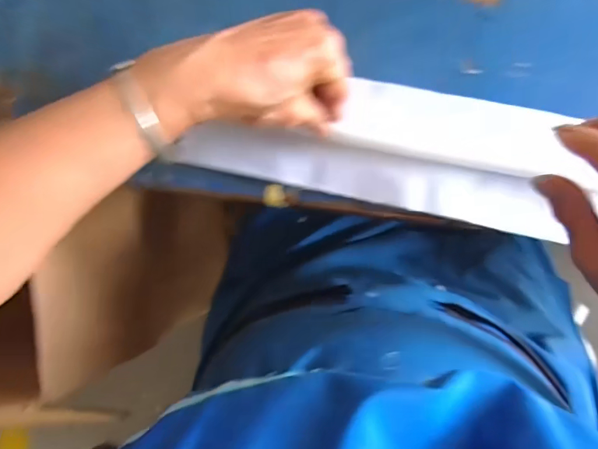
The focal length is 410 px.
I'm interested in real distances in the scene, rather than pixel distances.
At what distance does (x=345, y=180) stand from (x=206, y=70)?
0.139m

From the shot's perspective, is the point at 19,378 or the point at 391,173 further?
the point at 19,378

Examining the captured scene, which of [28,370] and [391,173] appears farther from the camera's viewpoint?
[28,370]

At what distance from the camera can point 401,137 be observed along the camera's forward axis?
30.6 cm

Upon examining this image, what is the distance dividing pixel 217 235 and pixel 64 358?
41.0 cm

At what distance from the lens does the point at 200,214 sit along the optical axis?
757mm

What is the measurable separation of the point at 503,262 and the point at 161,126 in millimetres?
380

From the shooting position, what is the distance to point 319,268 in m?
0.416

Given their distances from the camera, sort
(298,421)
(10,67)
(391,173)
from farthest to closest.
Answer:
(10,67) → (391,173) → (298,421)

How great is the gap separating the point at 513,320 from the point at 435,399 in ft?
0.847

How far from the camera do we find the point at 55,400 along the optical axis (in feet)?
1.310

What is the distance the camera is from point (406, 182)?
0.309 m

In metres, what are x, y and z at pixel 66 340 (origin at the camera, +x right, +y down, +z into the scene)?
(-0.228, 0.115, 0.410)

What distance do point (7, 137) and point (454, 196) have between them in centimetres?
27.7

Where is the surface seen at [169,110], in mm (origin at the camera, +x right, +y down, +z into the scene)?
(-68, -60, 221)

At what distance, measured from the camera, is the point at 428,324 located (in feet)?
0.976

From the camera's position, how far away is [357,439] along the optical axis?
0.511 feet

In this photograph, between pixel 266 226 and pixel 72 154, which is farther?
pixel 266 226

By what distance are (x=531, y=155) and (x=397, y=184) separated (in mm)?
92

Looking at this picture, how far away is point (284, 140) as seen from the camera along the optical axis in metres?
0.325

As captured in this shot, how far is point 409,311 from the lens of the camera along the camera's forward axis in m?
0.316

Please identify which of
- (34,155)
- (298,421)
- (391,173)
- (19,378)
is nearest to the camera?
(298,421)

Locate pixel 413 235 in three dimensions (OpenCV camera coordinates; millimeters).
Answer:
(130, 13, 456)
